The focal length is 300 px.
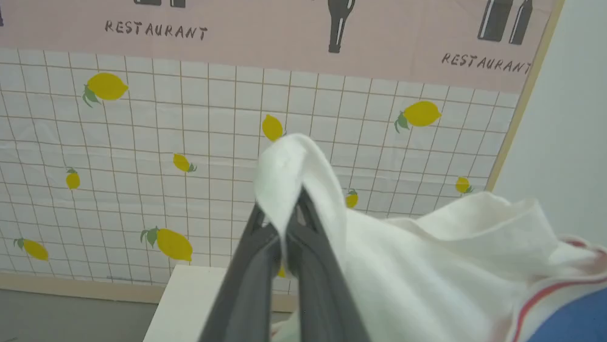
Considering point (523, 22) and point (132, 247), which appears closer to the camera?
point (523, 22)

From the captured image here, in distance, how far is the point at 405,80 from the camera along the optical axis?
1.743 feet

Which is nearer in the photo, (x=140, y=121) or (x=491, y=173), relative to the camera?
(x=140, y=121)

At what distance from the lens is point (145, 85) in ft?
1.60

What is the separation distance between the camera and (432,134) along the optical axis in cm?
57.8

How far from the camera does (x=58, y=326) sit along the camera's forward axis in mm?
607

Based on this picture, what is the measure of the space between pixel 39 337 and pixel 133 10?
0.70 m

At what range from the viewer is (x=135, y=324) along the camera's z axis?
2.128ft

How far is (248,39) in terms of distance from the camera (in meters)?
0.48

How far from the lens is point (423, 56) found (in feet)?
1.70

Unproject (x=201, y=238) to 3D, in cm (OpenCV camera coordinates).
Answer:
(-21.9, 14.4, 62.9)

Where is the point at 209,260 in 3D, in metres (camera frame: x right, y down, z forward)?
(-0.212, 0.199, 0.656)

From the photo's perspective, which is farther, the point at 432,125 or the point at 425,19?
the point at 432,125

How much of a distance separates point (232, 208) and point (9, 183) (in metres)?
0.46

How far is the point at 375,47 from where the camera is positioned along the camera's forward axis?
1.653ft

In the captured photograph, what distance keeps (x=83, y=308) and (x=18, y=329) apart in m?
0.13

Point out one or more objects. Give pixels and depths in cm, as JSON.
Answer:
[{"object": "white block", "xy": [186, 325], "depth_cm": 52.8}, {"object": "lemon-patterned tiled wall panel", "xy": [95, 159], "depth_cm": 53.2}]

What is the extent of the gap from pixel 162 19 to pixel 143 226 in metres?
0.41
